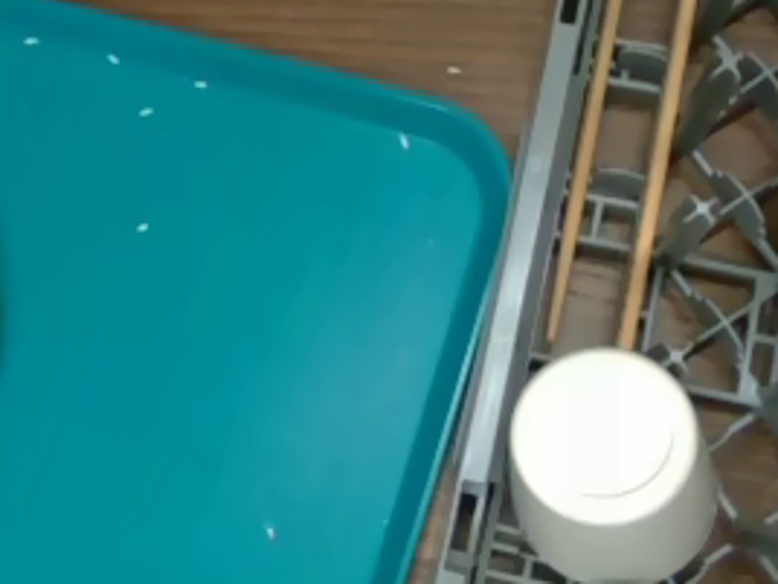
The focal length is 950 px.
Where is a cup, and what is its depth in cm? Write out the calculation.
Pixel: (616, 463)
Edge pixels: (511, 497), (704, 444)
Size in pixels = sqrt((704 - 511)^2 + (497 - 444)^2) = 200 px
True size: about 6.2 cm
Distance from the camera = focal length * true size / size in pixels = 950 * 6.2 / 200 = 29.4 cm
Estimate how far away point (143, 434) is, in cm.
42.1
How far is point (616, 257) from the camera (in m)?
0.404
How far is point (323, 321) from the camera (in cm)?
42.0
